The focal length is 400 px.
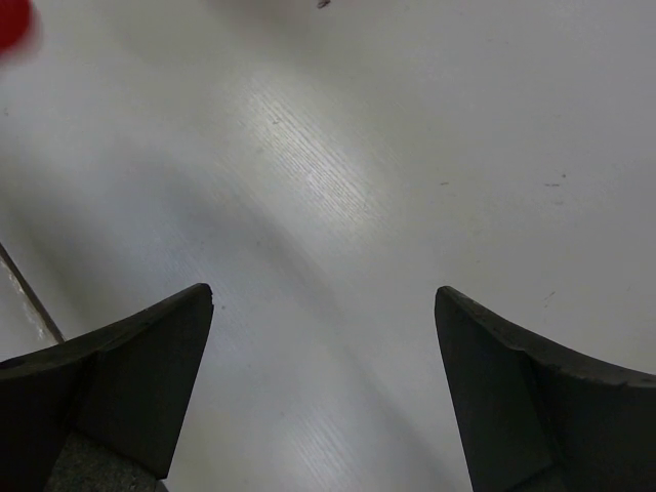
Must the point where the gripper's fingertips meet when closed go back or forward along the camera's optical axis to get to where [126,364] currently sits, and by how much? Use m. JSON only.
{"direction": "back", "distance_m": 0.058}

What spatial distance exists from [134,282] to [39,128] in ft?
0.621

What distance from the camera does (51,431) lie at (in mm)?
67

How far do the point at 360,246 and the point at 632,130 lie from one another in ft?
0.732

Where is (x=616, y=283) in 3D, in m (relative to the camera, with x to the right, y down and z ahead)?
(0.203, 0.029, 0.290)

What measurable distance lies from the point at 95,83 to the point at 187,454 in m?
0.353

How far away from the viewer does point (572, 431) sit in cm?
6.1

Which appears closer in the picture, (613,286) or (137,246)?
(613,286)

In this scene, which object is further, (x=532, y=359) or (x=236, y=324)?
(x=236, y=324)

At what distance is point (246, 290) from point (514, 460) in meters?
0.280

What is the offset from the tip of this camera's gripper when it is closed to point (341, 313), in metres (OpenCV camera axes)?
(0.010, 0.037, 0.173)

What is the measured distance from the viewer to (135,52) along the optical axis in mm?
382

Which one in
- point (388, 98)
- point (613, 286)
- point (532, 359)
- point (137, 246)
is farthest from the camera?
point (137, 246)

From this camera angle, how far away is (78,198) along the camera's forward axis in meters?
0.376

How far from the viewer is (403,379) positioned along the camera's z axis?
12.17 inches

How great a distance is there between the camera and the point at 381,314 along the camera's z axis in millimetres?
317

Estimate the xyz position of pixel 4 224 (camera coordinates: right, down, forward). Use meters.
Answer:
(-0.323, -0.018, 0.387)

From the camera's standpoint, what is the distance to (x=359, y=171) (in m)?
0.332

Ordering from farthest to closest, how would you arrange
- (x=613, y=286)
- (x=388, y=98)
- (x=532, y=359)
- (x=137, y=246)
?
(x=137, y=246)
(x=388, y=98)
(x=613, y=286)
(x=532, y=359)

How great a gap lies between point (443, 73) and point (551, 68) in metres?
0.083

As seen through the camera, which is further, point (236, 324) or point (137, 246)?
point (137, 246)

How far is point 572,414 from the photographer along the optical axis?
0.200ft

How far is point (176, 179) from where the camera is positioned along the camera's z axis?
0.360m

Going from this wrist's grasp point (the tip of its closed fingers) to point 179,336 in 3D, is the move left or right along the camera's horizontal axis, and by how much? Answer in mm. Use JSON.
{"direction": "left", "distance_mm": 41}

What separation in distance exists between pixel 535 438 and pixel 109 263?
37.9 centimetres

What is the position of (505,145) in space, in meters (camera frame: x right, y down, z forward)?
(0.132, -0.077, 0.314)

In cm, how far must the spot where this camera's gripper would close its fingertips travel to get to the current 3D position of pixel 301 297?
18.3
